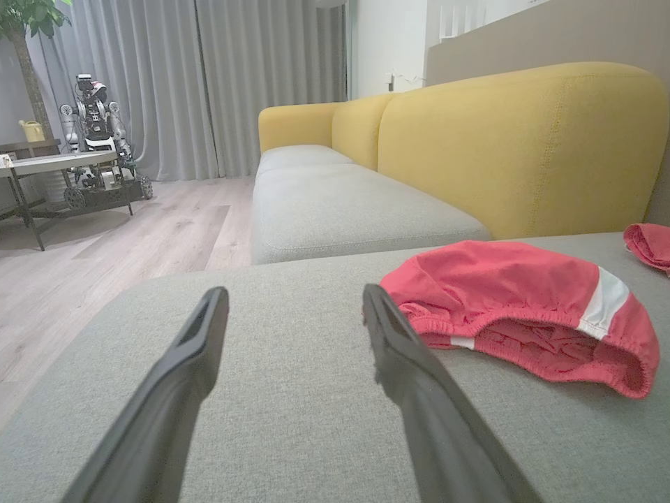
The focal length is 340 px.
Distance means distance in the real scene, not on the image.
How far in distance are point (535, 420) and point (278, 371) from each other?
0.703ft

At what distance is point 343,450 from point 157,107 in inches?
161.08

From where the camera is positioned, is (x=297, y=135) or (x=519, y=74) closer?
(x=519, y=74)

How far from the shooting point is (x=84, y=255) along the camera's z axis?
1.62 metres

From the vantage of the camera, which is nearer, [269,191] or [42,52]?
[269,191]

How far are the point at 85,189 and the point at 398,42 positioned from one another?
253.3 cm

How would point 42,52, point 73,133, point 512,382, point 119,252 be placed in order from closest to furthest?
point 512,382 → point 119,252 → point 73,133 → point 42,52

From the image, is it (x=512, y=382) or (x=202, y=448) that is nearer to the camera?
(x=202, y=448)

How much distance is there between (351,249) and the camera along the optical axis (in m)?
0.76

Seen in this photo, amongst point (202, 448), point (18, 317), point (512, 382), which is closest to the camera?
point (202, 448)

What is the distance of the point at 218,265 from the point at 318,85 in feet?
9.46

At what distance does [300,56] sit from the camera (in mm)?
3569

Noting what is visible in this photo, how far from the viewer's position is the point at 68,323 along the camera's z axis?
1.06 meters

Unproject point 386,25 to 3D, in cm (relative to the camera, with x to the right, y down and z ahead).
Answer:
(34.9, -155.9, 244.0)

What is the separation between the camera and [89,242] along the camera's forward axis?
1832 mm

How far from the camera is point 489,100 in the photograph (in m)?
0.92

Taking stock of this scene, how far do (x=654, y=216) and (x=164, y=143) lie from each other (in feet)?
12.98

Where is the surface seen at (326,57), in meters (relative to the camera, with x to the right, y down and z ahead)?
(-0.088, -2.019, 3.623)

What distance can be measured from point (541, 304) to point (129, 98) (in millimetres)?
4202

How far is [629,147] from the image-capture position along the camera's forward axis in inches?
29.55

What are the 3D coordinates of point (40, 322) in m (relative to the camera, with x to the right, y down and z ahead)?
(-1.038, 0.249, 1.059)

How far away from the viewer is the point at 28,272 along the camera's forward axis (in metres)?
1.44

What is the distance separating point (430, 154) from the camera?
4.006 feet
